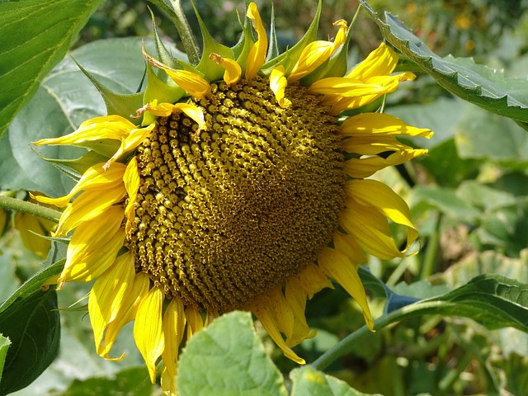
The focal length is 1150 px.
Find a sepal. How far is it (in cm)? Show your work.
Pixel: (115, 97)
Edges: (73, 61), (134, 110)
Size in the image = √((134 − 73)² + (110 − 61)²) = 78 px
True size ≈ 5.1 cm
Depth = focal length × true size ÷ size in the image = 1150 × 5.1 ÷ 78 = 75.2 cm
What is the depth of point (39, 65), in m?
0.802
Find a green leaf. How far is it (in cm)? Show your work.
Pixel: (66, 112)
Edges: (5, 188), (129, 38)
Size in the image = √((129 − 5)² + (188 − 38)²) = 195 px
True size ≈ 15.7 cm
Depth = focal length × true size ÷ size in the image = 1150 × 15.7 ÷ 195 = 92.6 cm
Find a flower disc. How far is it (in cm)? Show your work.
Pixel: (237, 195)
Edges: (162, 289), (316, 97)
Size in the image = √((316 − 162)² + (289 − 97)²) = 246 px
True size ≈ 16.4 cm
Depth = focal length × true size ÷ size in the image = 1150 × 16.4 ÷ 246 = 76.7 cm
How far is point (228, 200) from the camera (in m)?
0.762
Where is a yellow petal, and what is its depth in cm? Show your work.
Pixel: (110, 297)
Edges: (96, 350), (126, 252)
Size in the image = √((126 − 96)² + (350 − 252)²) = 102 px
True size ≈ 6.8 cm
Depth = focal length × true size ÷ size in the image = 1150 × 6.8 ÷ 102 = 76.7 cm
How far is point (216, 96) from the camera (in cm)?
76.9
